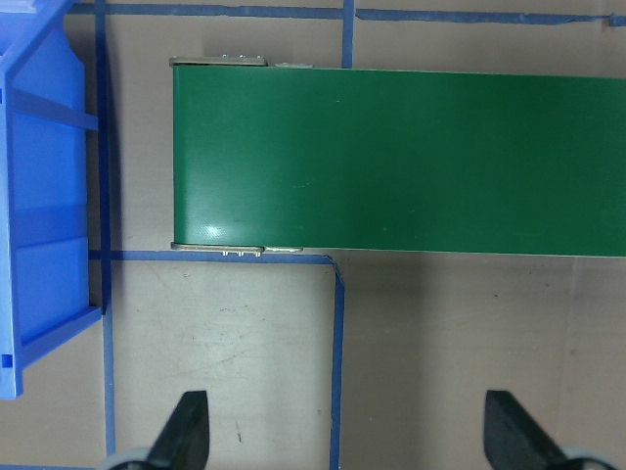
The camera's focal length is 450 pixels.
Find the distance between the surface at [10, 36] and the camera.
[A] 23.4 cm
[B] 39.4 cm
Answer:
B
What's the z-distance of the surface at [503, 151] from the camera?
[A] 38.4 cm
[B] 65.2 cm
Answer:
A
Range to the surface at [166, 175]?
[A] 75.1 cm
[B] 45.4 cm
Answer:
B
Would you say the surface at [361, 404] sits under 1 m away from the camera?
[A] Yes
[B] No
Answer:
A
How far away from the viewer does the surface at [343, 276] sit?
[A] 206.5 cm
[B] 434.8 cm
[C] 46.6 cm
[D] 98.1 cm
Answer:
C
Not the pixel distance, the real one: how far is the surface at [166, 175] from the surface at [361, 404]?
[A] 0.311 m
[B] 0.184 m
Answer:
A
